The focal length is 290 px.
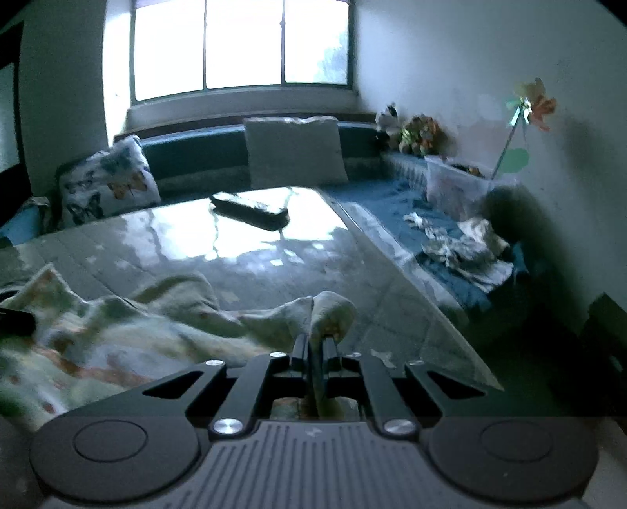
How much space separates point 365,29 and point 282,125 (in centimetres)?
146.4

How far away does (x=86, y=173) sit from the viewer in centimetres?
124.6

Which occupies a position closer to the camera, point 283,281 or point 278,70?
point 283,281

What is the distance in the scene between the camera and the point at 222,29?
1803 millimetres

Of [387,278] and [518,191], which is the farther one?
[518,191]

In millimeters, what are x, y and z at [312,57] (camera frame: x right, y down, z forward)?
(-21, -1998, 2182)

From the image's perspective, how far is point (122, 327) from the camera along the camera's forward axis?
0.681 feet

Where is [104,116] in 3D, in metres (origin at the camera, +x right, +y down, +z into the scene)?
(-1.417, -1.049, 1.364)

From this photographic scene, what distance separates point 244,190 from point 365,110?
1445 millimetres

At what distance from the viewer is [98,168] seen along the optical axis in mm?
1278

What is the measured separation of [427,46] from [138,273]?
2037 mm

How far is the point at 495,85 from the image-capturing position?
102.7 cm

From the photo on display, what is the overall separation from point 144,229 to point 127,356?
0.320 metres

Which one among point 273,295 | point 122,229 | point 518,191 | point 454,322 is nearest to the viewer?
point 273,295

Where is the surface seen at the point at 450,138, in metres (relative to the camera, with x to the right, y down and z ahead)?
(0.811, -0.797, 1.480)

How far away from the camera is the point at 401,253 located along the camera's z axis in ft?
3.310

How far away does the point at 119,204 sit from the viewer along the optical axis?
4.291 ft

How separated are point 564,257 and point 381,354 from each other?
122.4 centimetres

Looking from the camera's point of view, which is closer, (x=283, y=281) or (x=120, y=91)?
(x=283, y=281)

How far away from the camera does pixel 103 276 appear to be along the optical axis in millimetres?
311

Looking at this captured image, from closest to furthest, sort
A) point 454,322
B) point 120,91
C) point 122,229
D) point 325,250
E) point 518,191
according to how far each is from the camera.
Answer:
point 325,250 → point 122,229 → point 454,322 → point 518,191 → point 120,91

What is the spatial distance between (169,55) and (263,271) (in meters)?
2.705

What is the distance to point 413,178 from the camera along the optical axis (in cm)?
160.3
